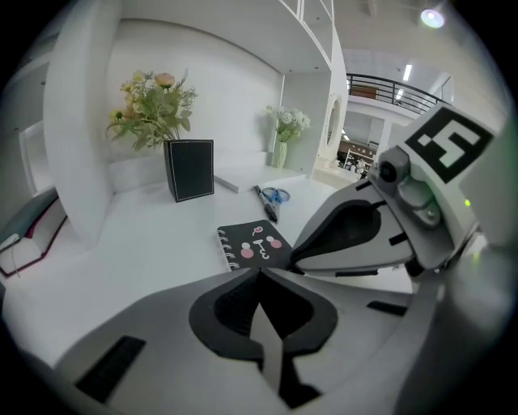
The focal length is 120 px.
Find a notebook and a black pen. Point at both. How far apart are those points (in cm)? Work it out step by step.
Notebook: at (252, 244), depth ≈ 14.9 cm
Black pen: at (269, 207), depth ≈ 23.2 cm
Difference in the image plane ≈ 5.3 cm
Depth difference = 23.2 − 14.9 = 8.3 cm
Distance = √(difference in the image plane² + depth difference²) = √(5.3² + 8.3²) = 9.8 cm
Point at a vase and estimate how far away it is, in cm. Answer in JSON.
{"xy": [189, 159], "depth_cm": 20.1}
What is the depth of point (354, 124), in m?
3.037
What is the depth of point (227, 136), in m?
0.418
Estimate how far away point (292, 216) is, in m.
0.232
